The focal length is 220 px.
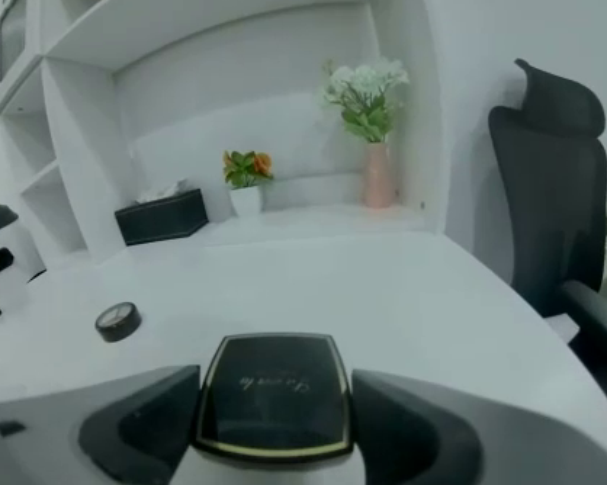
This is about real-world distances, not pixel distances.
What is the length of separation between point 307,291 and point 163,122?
2.001 feet

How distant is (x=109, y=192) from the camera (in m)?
0.432

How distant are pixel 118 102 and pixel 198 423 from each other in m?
0.780

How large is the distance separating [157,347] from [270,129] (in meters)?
0.521

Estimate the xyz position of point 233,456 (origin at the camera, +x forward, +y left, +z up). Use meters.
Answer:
(0.054, 0.023, -0.075)

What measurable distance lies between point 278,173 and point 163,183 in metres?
0.341

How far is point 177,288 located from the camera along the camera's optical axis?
25.4 centimetres

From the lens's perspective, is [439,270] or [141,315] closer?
[141,315]

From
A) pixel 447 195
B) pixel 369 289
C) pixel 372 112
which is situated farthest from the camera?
pixel 372 112

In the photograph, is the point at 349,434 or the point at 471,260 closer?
the point at 349,434

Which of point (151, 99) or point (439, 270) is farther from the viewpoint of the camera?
point (151, 99)

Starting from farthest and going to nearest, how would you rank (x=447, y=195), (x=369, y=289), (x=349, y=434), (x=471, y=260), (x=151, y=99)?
(x=151, y=99) → (x=447, y=195) → (x=471, y=260) → (x=369, y=289) → (x=349, y=434)

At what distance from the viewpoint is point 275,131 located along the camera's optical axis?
0.516 m

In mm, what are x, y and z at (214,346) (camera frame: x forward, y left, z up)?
(159, 73, -86)

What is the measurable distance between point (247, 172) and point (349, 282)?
338 mm

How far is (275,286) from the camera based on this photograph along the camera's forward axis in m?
0.239

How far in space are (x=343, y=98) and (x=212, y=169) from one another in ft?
1.212

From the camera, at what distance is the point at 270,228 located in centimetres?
42.0

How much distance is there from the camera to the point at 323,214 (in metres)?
0.474

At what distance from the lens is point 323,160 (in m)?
0.540

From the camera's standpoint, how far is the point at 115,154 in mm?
450

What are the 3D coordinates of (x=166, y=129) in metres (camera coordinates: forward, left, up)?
(0.507, 0.367, 0.322)

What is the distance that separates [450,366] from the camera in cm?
12.4
